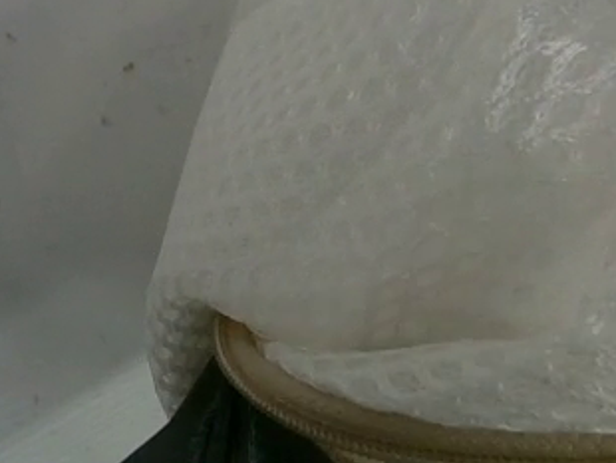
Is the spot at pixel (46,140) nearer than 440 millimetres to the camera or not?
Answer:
yes
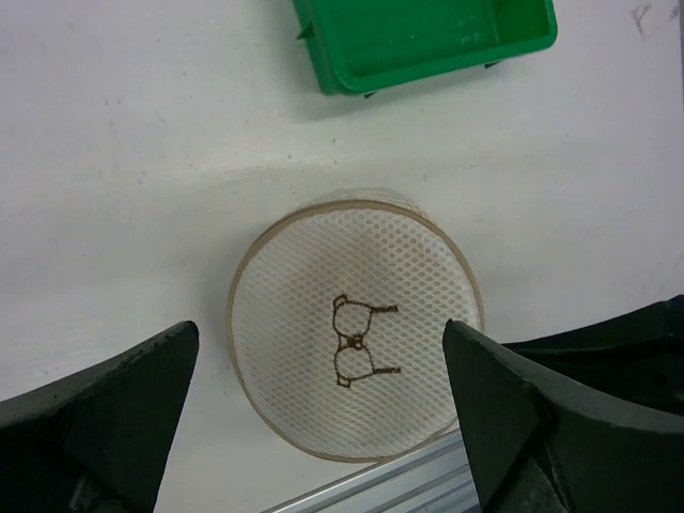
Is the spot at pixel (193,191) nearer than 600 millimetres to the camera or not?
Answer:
yes
